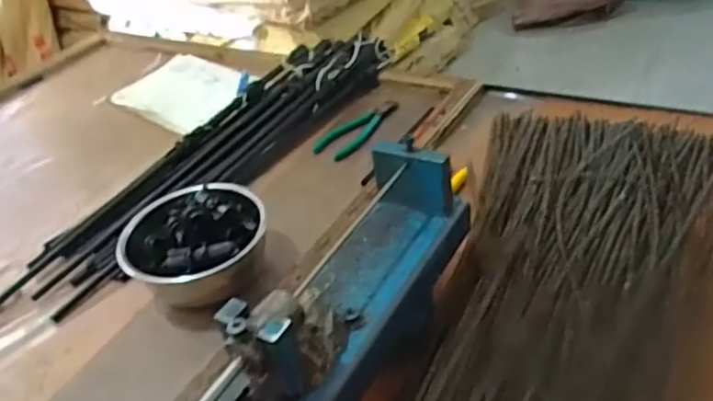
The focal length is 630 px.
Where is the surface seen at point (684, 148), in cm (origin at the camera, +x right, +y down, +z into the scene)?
(36.5, -5.8, 69.8)

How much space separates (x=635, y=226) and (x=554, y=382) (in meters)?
0.209

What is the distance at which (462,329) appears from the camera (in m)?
0.529

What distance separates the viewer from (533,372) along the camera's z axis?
487 millimetres

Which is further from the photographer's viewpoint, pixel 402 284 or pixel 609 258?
pixel 609 258

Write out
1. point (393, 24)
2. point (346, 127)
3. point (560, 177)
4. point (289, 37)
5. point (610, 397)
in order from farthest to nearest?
point (393, 24), point (289, 37), point (346, 127), point (560, 177), point (610, 397)

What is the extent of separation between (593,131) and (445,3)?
1600mm

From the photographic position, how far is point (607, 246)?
1.940ft

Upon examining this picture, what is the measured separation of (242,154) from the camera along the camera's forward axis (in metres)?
0.865

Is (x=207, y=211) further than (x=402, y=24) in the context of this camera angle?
No

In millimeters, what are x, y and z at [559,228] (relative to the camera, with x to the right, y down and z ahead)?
(201, 28, 623)

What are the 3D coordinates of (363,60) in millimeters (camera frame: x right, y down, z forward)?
(10, -209, 937)

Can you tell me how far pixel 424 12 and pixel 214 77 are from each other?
53.86 inches

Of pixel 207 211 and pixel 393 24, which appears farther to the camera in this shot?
pixel 393 24

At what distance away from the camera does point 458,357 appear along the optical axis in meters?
0.508

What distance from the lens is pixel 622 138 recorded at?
0.732 meters

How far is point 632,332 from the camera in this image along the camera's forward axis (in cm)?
51.2

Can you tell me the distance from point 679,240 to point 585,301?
0.126m

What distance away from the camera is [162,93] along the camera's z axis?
0.968 meters

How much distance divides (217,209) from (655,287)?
0.414 m

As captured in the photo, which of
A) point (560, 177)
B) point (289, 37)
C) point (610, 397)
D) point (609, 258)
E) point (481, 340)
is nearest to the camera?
point (610, 397)

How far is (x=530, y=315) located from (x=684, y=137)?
33.3 cm

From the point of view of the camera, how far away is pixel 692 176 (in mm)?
670
